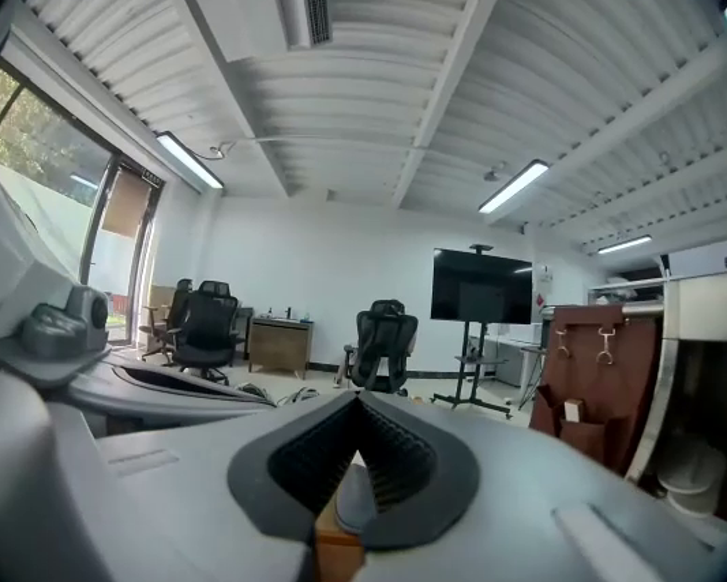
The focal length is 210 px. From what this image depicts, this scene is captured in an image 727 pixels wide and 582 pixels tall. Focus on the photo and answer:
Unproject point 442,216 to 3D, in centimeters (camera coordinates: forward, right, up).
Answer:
(327.0, 135.0, 127.9)

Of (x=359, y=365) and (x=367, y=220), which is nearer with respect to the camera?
(x=359, y=365)

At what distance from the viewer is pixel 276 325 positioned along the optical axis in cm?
262.7

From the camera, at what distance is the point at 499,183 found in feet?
7.913

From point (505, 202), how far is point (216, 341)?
430.7 cm

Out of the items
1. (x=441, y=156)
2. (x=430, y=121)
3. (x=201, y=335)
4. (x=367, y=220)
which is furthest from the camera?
(x=367, y=220)

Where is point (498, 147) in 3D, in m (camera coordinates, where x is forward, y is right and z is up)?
(1.797, 1.524, 1.610)

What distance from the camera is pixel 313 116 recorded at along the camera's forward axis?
1.709m

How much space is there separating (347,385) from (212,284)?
6.590 ft

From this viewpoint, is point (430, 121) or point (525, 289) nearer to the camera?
point (430, 121)

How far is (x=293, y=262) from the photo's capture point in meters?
3.019

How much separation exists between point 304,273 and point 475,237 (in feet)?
9.537

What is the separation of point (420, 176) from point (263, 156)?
81.36 inches

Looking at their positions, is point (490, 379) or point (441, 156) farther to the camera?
point (490, 379)

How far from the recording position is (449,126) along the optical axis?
65.82 inches

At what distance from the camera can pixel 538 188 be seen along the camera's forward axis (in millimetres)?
2152

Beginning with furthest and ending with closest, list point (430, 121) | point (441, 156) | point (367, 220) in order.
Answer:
1. point (367, 220)
2. point (441, 156)
3. point (430, 121)

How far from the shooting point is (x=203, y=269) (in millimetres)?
2893

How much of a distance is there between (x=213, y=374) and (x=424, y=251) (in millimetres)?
3342

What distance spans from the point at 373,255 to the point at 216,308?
7.291 ft

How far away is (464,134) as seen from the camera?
1.733 meters

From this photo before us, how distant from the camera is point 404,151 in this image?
2.178 metres

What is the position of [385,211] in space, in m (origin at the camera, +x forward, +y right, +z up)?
(3.215, 0.357, 1.291)
